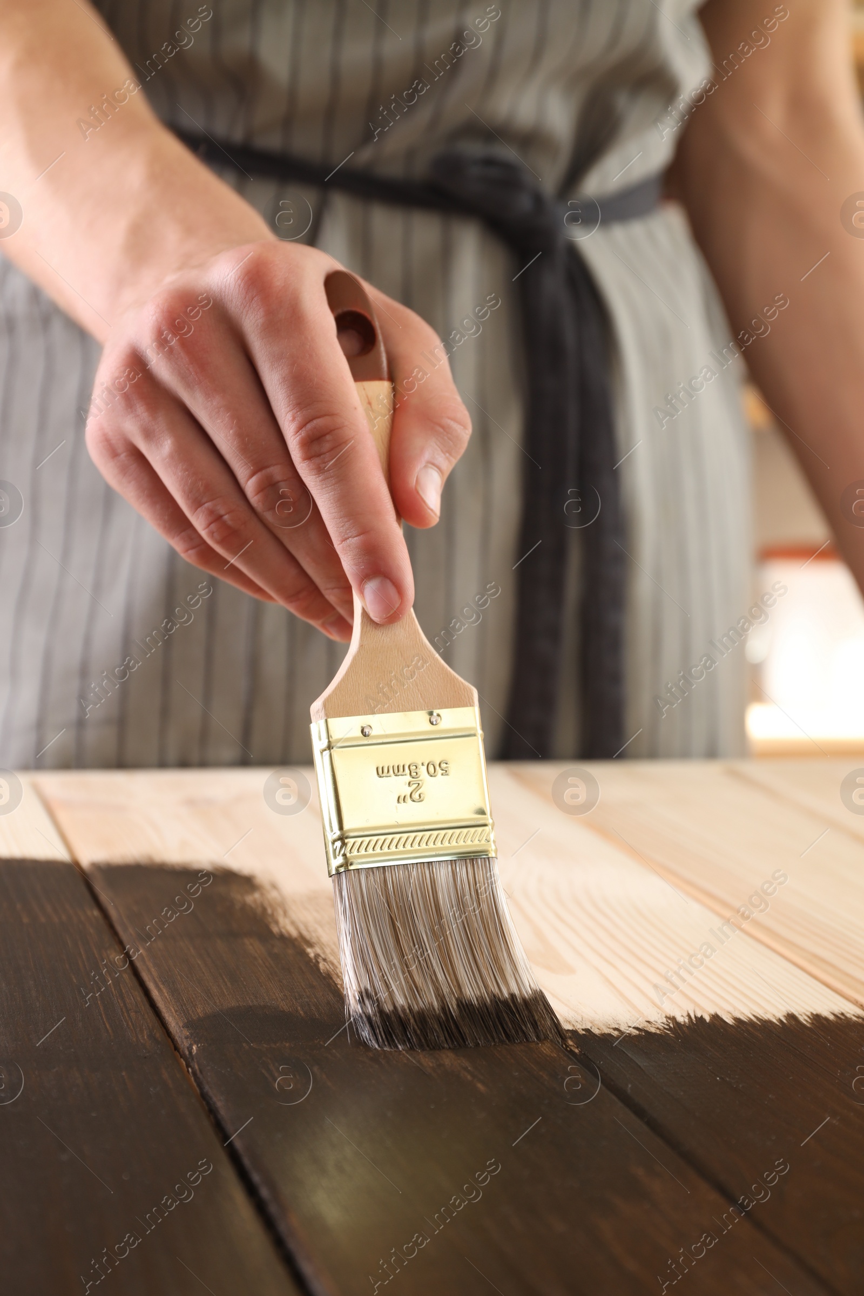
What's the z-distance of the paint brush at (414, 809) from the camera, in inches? I'd say 19.5in.
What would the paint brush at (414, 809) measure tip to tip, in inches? About 8.9in.
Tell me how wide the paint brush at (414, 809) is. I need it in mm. About 47mm, judging by the image.
